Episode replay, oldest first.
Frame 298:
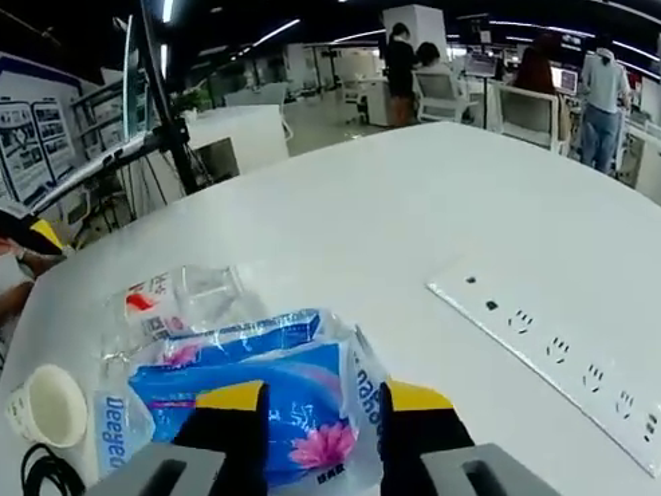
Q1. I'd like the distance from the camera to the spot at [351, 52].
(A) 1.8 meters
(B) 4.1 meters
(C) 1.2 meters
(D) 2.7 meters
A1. (B)

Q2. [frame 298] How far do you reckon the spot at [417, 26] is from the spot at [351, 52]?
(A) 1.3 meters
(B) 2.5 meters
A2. (A)

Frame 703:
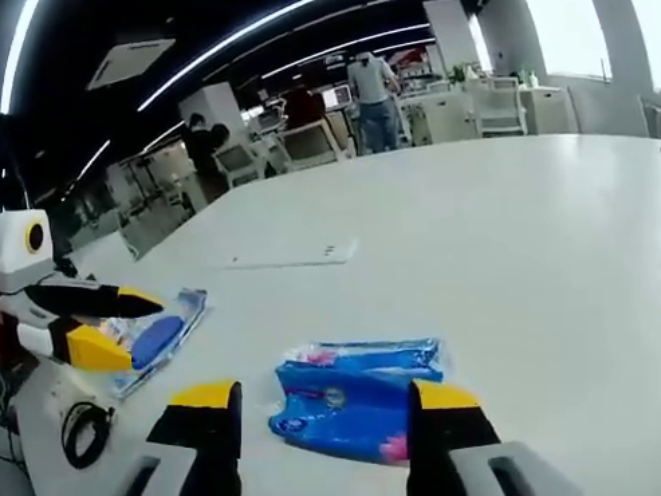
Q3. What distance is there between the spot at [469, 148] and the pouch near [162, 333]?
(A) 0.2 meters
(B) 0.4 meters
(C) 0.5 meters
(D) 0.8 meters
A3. (D)

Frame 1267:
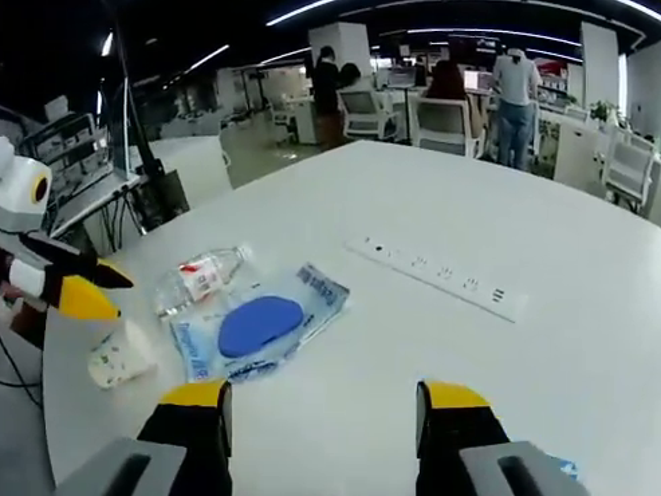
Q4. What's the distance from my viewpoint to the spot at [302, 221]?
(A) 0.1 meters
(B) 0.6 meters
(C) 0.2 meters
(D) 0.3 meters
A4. (B)

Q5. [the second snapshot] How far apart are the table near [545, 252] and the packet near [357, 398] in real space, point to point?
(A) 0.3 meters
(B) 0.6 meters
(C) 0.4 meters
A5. (A)

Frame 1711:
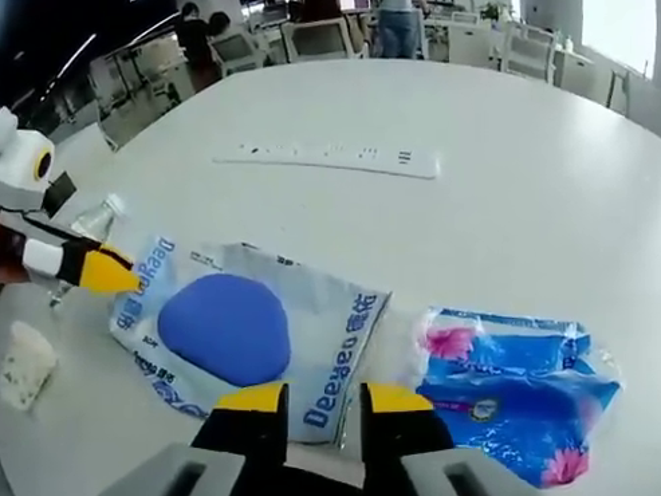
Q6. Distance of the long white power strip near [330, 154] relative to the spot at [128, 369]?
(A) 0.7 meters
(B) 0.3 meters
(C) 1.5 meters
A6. (B)

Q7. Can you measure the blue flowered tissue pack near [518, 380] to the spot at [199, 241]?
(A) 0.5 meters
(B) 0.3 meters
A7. (B)

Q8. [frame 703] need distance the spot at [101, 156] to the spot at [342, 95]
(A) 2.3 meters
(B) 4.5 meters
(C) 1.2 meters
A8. (B)

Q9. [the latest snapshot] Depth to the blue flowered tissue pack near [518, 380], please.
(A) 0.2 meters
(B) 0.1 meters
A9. (B)

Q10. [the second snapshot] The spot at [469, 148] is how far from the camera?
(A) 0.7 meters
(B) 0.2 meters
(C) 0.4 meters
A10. (A)

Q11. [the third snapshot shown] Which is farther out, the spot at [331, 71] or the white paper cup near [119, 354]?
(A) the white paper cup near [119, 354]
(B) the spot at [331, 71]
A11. (B)

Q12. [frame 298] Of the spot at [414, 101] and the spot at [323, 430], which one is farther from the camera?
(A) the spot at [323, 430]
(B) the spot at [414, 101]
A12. (B)

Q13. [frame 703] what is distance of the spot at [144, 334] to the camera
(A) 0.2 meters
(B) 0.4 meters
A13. (B)

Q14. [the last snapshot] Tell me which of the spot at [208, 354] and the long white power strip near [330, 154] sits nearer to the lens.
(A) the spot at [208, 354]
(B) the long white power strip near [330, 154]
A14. (A)

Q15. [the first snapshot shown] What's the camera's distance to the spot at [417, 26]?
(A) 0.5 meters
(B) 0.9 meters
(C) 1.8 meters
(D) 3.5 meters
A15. (D)

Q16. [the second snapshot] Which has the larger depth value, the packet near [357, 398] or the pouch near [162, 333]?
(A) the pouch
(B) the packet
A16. (A)

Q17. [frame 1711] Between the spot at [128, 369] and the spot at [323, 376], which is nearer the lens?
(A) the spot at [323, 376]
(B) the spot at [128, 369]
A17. (A)

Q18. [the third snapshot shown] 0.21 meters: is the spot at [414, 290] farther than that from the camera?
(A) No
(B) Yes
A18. (B)

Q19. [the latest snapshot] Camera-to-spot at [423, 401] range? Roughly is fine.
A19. 0.1 meters.

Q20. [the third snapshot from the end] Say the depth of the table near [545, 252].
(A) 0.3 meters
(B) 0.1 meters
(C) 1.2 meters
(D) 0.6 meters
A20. (A)

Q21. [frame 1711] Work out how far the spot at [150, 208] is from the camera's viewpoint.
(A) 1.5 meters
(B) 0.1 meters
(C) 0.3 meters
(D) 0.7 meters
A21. (C)

